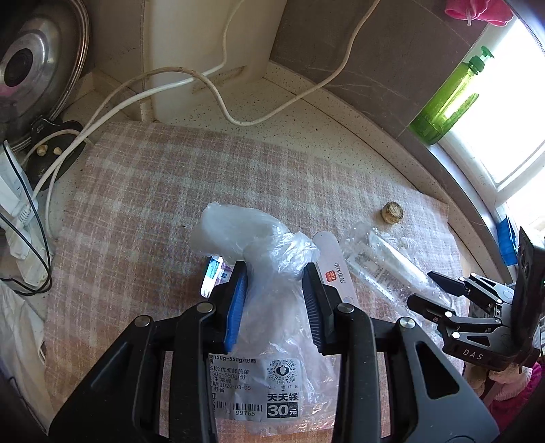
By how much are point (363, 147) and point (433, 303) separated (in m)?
0.329

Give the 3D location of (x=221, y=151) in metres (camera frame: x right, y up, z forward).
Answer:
(-0.066, 0.083, 0.257)

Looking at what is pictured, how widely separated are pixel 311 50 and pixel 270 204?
32.7cm

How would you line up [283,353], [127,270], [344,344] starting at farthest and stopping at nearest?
1. [127,270]
2. [283,353]
3. [344,344]

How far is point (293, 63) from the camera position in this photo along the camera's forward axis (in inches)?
13.84

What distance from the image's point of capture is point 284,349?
88mm

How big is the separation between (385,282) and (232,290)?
22.7 centimetres

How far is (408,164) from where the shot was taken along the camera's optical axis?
14.39 inches

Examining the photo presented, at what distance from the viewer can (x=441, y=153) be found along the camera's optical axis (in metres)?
0.353

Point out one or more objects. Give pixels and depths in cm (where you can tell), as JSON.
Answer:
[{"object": "checked cloth", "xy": [153, 191], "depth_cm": 20.7}, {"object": "clear plastic bag", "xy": [273, 273]}]

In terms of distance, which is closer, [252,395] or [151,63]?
[252,395]

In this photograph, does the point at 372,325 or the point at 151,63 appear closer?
the point at 372,325

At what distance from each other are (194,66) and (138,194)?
0.634ft

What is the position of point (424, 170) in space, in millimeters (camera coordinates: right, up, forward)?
(319, 98, 353)

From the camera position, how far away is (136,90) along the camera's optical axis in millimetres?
205

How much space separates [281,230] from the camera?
5.00 inches

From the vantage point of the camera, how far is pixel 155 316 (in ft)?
0.510

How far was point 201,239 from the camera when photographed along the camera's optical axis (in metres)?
0.135
